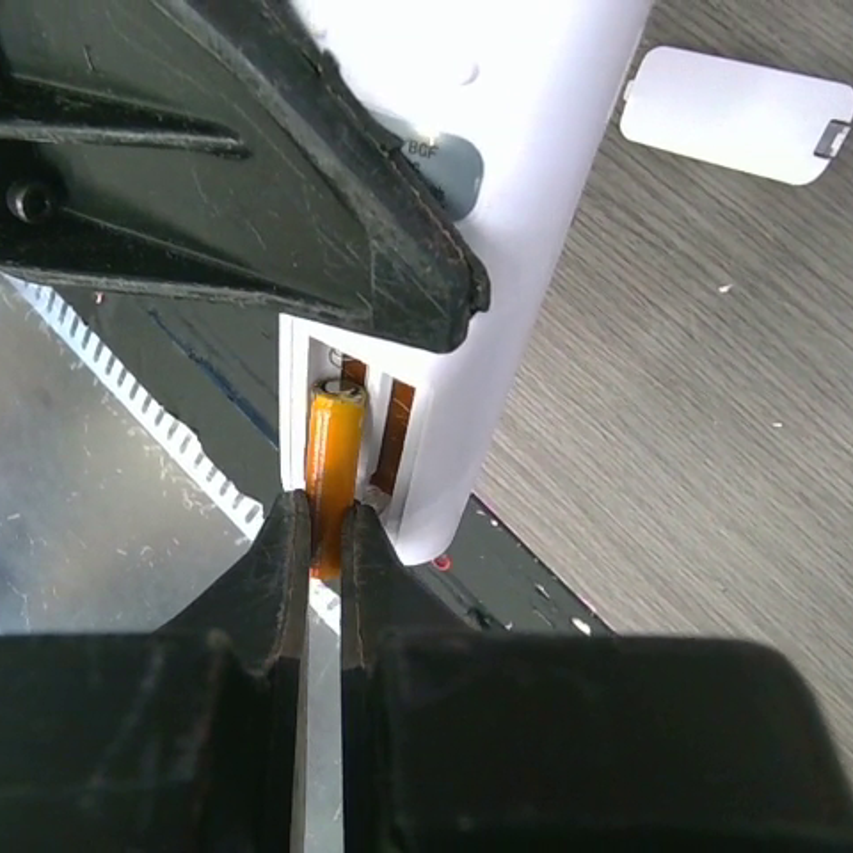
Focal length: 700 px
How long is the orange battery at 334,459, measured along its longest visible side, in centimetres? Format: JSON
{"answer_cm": 4.1}
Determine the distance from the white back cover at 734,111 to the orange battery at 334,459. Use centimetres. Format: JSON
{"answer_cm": 16.6}
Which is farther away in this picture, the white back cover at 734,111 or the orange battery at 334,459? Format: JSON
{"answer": "white back cover"}
